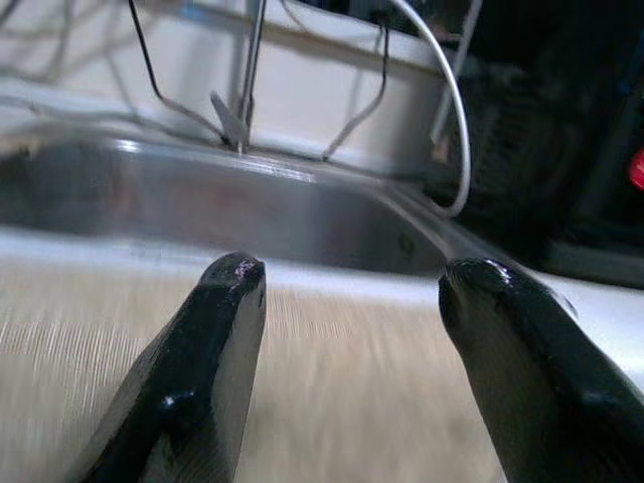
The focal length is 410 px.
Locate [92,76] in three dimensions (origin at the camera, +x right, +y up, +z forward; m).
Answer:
(-0.372, 0.261, 0.665)

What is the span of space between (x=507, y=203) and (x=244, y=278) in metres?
0.485

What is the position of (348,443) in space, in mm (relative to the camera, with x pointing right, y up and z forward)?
(17, -118, 232)

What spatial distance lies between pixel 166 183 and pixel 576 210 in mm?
558

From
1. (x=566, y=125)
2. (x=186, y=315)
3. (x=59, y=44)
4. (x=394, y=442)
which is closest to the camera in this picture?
(x=186, y=315)

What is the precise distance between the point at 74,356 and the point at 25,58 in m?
0.659

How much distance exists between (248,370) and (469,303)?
4.9cm

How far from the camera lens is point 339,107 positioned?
2.486 ft

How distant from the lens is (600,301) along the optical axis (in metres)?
0.419

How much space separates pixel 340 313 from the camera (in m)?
0.243

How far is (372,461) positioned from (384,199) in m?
0.452

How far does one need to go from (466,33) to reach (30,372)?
0.673 m

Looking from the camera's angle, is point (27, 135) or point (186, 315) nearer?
point (186, 315)

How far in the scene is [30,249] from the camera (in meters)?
0.235

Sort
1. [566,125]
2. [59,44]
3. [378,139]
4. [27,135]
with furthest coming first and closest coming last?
[378,139]
[59,44]
[27,135]
[566,125]

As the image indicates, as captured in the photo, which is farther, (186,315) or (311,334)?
(311,334)

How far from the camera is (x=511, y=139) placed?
507 mm

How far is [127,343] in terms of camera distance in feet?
0.622

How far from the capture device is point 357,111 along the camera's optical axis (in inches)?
30.21

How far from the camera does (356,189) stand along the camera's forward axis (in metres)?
0.681

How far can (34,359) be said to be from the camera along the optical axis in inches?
7.06

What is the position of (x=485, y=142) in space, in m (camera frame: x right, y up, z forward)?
(0.225, 0.128, 0.552)

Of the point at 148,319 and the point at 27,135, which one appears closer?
the point at 148,319
